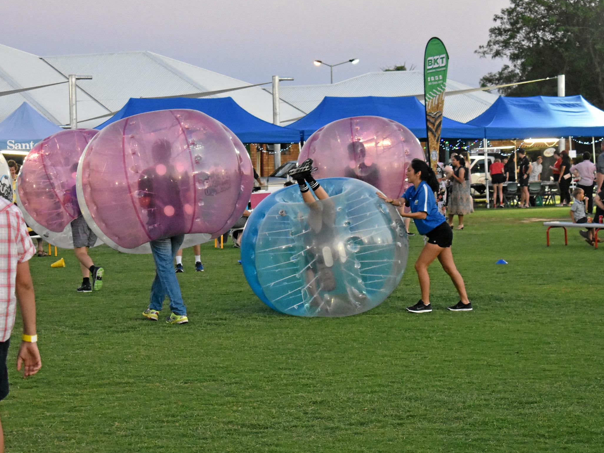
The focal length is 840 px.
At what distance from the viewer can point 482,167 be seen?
33.7m

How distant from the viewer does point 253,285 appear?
8.34m

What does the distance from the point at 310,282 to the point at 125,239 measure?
5.84 ft

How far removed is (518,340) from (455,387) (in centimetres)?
166

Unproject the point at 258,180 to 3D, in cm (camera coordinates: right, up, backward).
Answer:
(-86, 90, -1651)

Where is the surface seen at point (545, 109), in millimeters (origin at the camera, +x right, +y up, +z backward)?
(7730, 3717, -27059)

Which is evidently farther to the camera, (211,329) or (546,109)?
(546,109)

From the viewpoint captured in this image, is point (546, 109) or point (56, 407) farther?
point (546, 109)

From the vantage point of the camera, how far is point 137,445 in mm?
4476

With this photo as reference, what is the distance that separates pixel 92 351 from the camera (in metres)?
6.88

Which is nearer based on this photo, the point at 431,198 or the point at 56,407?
the point at 56,407

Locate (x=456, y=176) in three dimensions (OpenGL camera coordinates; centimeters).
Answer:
(343, 111, -1883)

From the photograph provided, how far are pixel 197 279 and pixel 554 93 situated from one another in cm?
4466

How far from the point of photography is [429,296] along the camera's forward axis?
9703 mm

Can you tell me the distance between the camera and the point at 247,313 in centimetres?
867

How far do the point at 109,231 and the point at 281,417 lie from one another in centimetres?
307

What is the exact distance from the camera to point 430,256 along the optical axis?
8.36 metres

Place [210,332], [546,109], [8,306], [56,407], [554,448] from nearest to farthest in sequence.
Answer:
[8,306] < [554,448] < [56,407] < [210,332] < [546,109]

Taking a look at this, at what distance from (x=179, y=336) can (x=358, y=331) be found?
1.60 metres

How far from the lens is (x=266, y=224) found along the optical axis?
7.96 m

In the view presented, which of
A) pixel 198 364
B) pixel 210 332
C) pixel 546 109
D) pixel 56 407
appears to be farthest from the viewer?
pixel 546 109

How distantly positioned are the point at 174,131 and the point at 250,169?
0.89 metres

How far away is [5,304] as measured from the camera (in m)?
3.43
